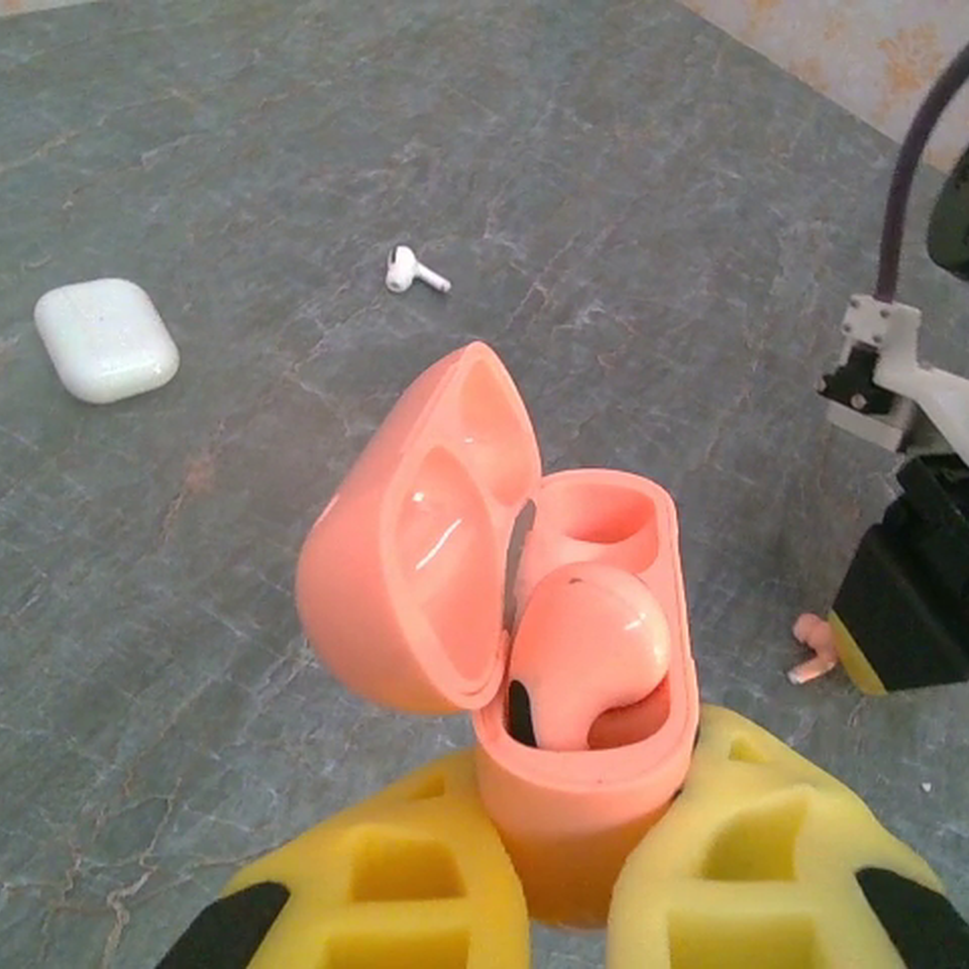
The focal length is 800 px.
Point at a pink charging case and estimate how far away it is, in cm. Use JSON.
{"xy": [578, 794], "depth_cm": 6.7}
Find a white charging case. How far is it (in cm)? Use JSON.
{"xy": [105, 338], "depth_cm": 31.8}
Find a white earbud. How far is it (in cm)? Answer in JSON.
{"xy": [414, 269], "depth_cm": 39.5}
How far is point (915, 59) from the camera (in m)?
0.613
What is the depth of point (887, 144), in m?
0.597
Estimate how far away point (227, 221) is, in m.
0.399
